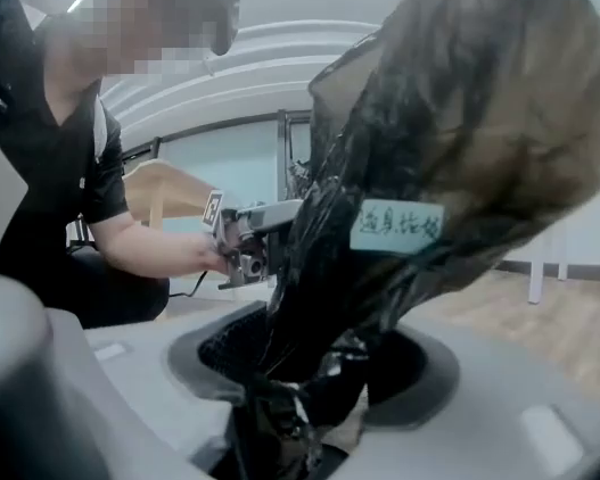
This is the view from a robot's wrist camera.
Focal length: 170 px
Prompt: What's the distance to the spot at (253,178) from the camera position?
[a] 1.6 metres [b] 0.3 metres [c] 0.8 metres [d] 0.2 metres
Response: a

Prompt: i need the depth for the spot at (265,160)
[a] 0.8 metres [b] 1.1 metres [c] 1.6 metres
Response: c

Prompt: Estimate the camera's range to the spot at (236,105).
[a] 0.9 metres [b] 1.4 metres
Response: b

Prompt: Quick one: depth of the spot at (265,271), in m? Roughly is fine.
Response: 0.3 metres

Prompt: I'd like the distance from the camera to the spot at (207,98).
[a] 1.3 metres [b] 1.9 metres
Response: a

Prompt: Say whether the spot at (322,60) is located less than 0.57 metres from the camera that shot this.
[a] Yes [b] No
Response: b

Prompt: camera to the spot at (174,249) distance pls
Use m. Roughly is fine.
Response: 0.3 metres

